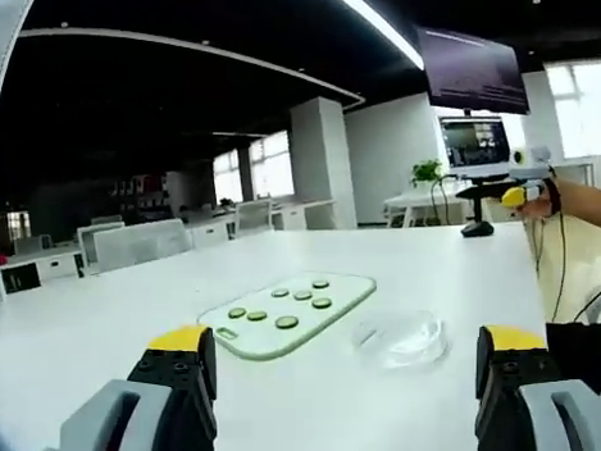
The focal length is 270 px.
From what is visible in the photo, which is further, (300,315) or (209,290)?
(209,290)

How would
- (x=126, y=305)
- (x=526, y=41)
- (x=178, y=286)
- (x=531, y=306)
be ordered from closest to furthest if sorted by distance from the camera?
(x=531, y=306) → (x=126, y=305) → (x=178, y=286) → (x=526, y=41)

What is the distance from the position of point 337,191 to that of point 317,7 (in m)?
3.04

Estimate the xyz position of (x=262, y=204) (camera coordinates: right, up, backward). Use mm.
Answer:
(-412, 219, -2871)

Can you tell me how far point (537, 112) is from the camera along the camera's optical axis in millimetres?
2873

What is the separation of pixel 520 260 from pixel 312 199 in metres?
4.48

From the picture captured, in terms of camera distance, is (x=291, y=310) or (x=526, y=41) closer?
(x=291, y=310)

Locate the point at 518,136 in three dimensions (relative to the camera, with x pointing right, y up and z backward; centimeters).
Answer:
(355.3, 141.2, -321.5)

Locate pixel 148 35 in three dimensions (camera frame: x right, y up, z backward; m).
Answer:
(-1.643, 1.797, -1.897)

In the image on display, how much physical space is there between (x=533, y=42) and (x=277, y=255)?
4.72 m

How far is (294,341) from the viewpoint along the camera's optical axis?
0.31 metres

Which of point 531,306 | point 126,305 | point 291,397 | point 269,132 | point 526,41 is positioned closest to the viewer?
point 291,397

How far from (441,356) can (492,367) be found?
0.20 m

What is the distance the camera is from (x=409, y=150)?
459.6 cm

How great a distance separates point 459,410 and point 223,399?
208mm

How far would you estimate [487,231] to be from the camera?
23.40 inches

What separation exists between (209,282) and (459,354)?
0.56 m

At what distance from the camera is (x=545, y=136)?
113.04 inches

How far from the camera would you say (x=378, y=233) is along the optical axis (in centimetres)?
91.1

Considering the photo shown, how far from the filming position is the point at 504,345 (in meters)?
0.07

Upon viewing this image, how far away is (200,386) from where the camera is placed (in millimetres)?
76

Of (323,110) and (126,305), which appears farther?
(323,110)

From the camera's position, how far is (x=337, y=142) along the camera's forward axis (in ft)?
15.43
